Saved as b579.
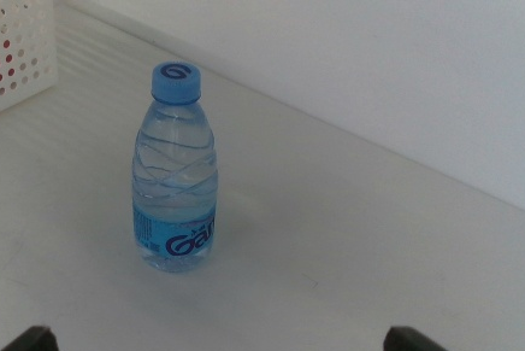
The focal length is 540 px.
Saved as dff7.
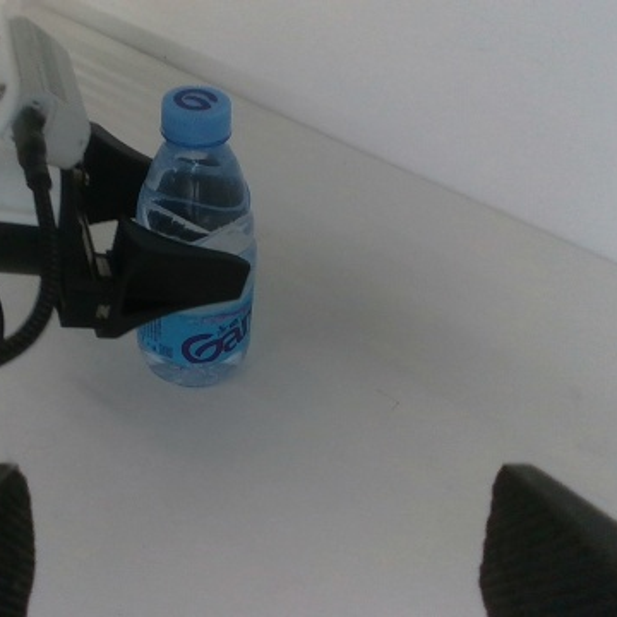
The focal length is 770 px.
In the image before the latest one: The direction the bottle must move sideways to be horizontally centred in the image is right.
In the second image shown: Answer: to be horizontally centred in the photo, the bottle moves right.
